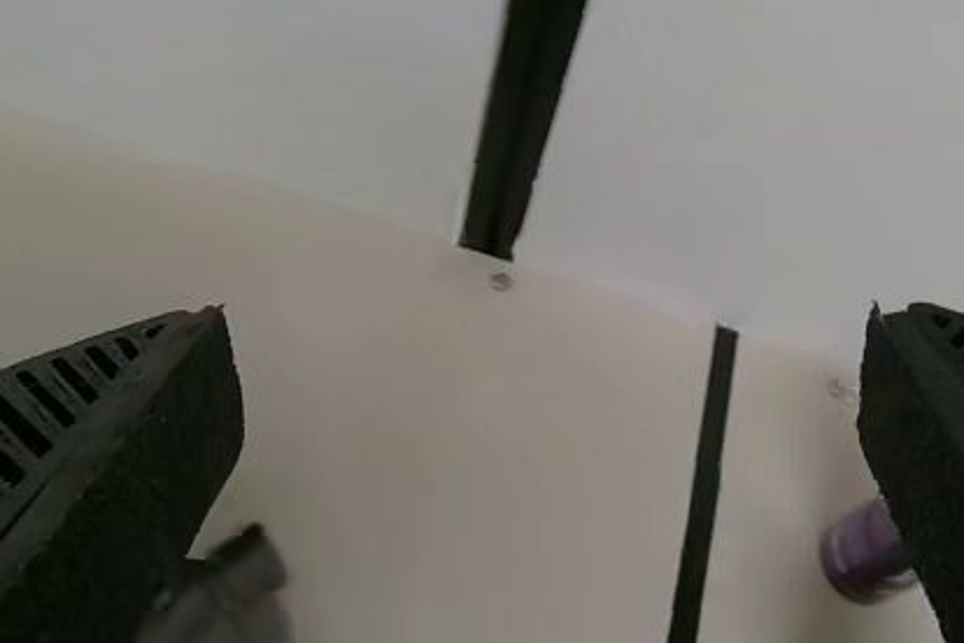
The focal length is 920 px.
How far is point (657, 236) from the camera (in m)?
0.61
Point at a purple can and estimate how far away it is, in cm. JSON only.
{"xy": [867, 555], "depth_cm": 54.7}
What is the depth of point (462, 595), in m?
0.53
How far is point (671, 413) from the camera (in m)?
0.63
